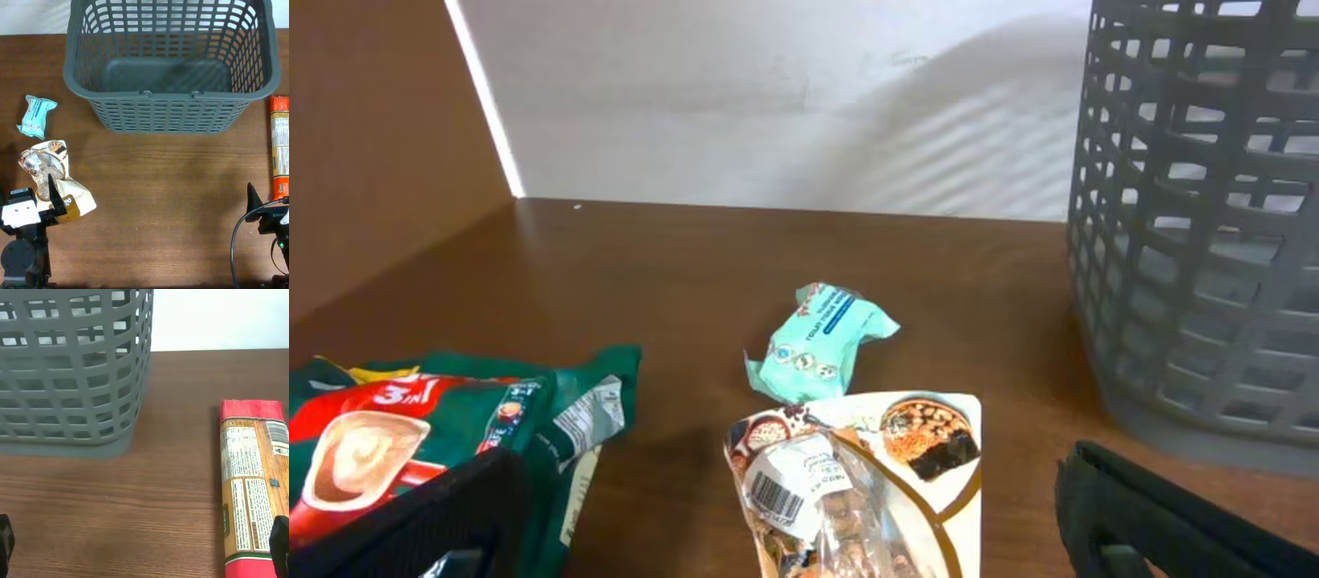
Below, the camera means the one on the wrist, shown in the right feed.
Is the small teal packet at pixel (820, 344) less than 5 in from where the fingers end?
no
